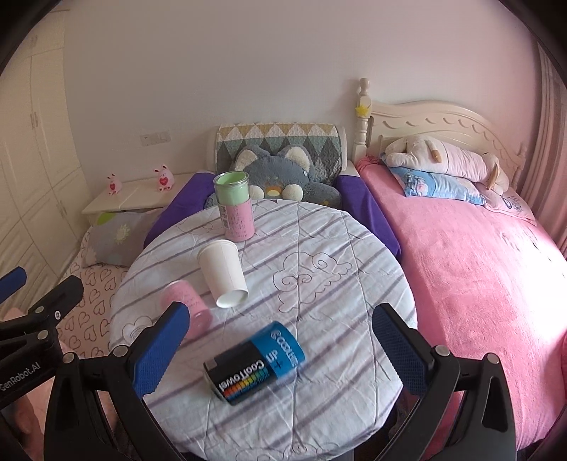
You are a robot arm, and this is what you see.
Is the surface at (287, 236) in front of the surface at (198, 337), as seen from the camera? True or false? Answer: false
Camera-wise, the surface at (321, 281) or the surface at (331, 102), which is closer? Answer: the surface at (321, 281)
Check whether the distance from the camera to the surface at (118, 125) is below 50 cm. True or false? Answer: false
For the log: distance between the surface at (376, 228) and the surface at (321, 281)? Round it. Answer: 44 cm
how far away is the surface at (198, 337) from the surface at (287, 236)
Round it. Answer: 27 cm
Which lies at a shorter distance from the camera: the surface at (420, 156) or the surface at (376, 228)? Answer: the surface at (376, 228)
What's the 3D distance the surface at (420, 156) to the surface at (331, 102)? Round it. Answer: 58 cm
